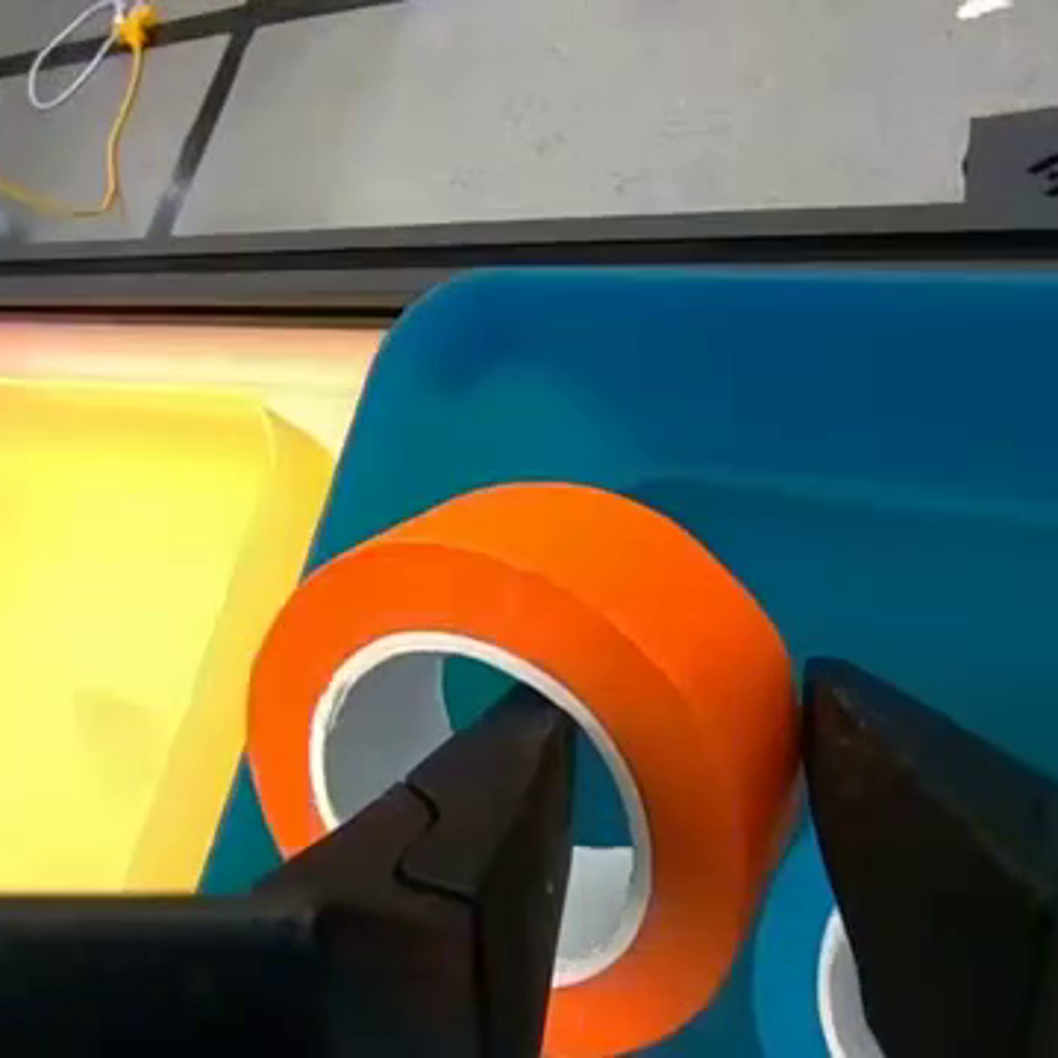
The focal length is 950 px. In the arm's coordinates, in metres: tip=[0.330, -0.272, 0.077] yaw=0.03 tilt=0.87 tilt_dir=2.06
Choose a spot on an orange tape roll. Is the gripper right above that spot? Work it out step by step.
Orange tape roll: at (680, 700)
Spot straight below the gripper: (687, 697)
Gap right in the image ≈ 0.007 m
Gap up in the image ≈ -0.005 m
Image right, in the arm's axes = (cos(yaw), sin(yaw)) = (cos(0.03), sin(0.03)) = (1.000, 0.030)
Image up, in the arm's axes = (-sin(yaw), cos(yaw)) = (-0.030, 1.000)
Move = gap right * image right + gap up * image up = 0.007 * (1.000, 0.030) + (-0.005) * (-0.030, 1.000) = (0.007, -0.005) m
Goal = tip + move = (0.330, -0.272) + (0.007, -0.005) = (0.337, -0.277) m
Length of the move = sqrt(0.007^2 + (-0.005)^2) = 0.009 m
Lined up (within 0.02 m)? 0.009 < 0.02, so yes
